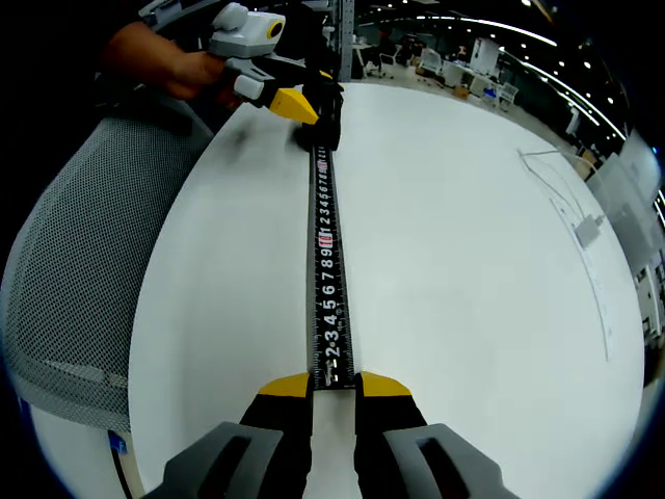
- I need to know which of the black blade at 330,313 and the spot at 257,110 is farther from the camera. Answer in a sentence.
- It's the spot at 257,110.
- What is the Euclidean distance between the black blade at 330,313 and the spot at 313,126, in cm? Tell me briefly.
- Looks like 21.7 centimeters.
- How far would I have to move to get from the spot at 473,202 to the spot at 267,363 in a straight line, in cm? Answer in a sentence.
- My estimate is 24.7 centimeters.
- how far apart the spot at 337,418 and the spot at 343,308
I need it in cm. Tell me briefly.
- Somewhere around 7.1 centimeters.
- How far back from the lens is the spot at 267,363, in cm? Tell me briefly.
- About 12.8 centimeters.
- Tell me the distance from the viewpoint to the spot at 257,335. I need it in cm. Answer in a sentence.
- Its depth is about 13.7 centimeters.
